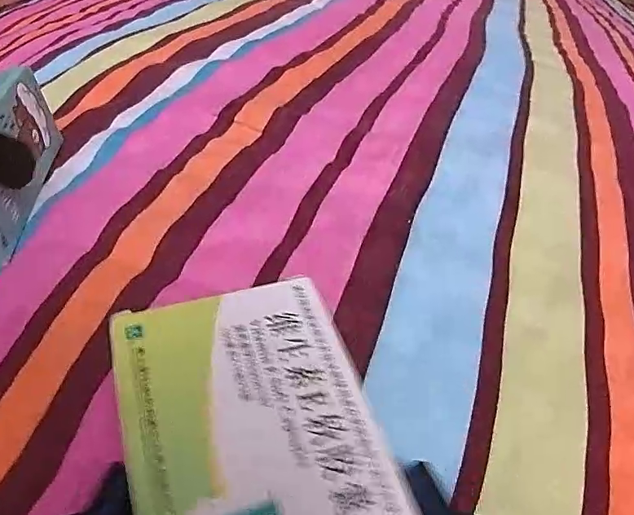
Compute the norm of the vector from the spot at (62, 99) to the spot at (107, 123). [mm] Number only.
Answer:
53
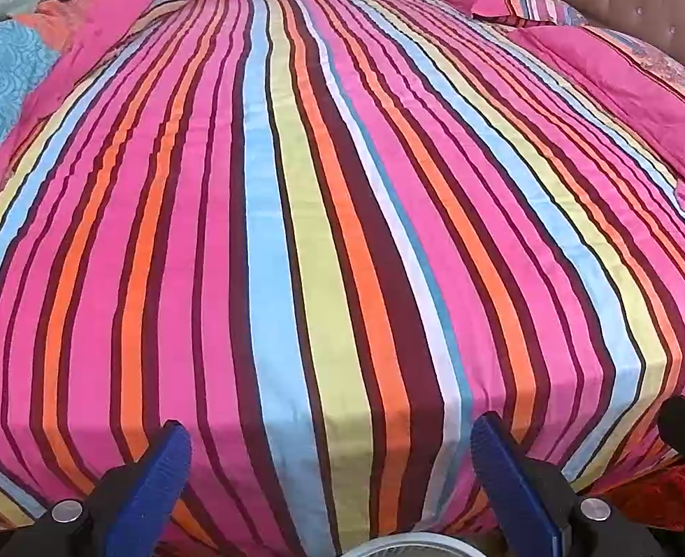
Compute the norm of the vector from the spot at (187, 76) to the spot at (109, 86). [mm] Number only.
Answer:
138
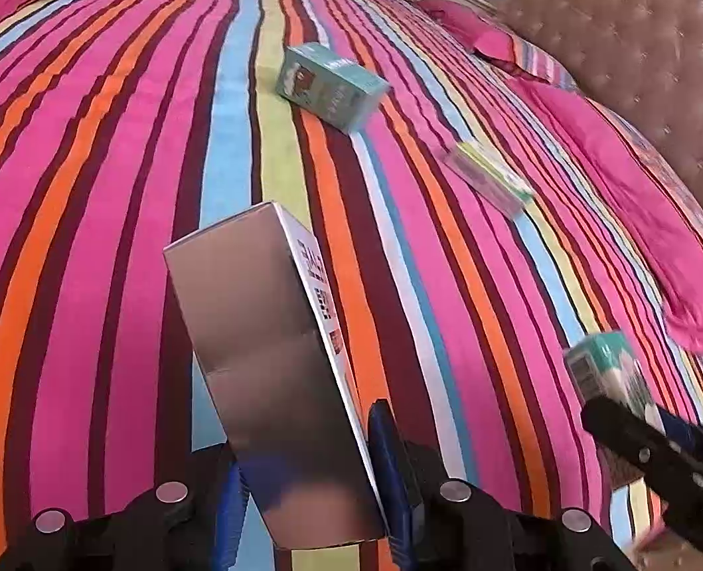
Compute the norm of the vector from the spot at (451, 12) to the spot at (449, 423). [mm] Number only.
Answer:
1302
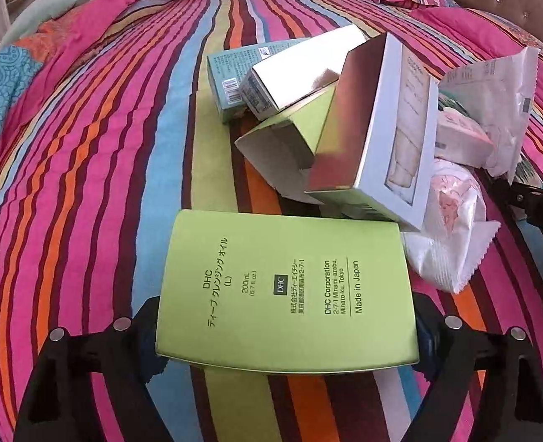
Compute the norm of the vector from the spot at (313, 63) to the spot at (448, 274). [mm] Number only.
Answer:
125
